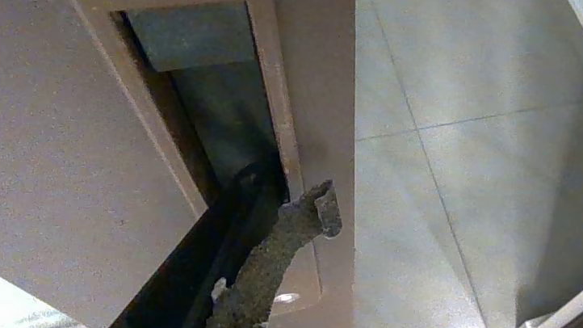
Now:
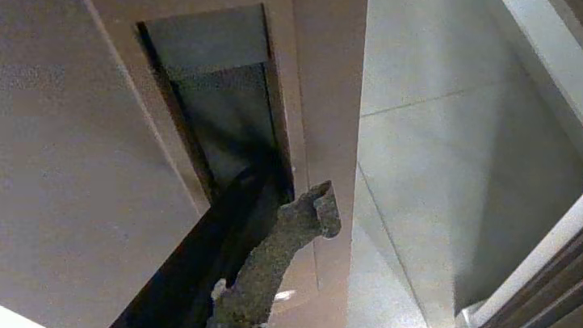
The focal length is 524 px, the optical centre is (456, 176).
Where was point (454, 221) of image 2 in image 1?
[520, 235]
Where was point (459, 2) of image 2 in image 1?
[538, 23]
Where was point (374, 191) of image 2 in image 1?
[445, 200]
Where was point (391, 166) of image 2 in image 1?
[462, 176]
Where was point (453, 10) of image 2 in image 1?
[531, 30]
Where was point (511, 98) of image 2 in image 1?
out of view
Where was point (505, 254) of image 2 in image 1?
[568, 272]
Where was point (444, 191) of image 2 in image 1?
[512, 205]
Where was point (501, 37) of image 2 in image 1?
[576, 59]
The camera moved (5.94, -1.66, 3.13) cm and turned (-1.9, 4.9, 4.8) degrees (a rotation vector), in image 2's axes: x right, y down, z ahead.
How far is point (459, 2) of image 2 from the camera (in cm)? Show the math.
Same point in image 1: (538, 23)
Lens distortion: small
Corrected for the turn = (538, 23) rotated by (1.9, -4.9, -4.8) degrees = (479, 1)
Shift in x = 479 - 459 = 20 px
Pixels from centre = 479 - 456 = 23 px
Depth = (focal length × move right - pixels from centre × move ahead) / shift = (524 × 5.94 - 23 × 3.13) / 20 = (3112.56 - 71.99) / 20 = 3040.57 / 20 = 152.0 cm
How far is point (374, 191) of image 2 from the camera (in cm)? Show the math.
Same point in image 1: (445, 200)
Lens distortion: small
Corrected for the turn = (445, 200) rotated by (1.9, -4.9, -4.8) degrees = (401, 185)
Shift in x = 401 - 374 = 27 px
Pixels from centre = 401 - 456 = -55 px
Depth = (focal length × move right - pixels from centre × move ahead) / shift = (524 × 5.94 - (-55) × 3.13) / 27 = (3112.56 - (-172.15)) / 27 = 3284.71 / 27 = 121.7 cm
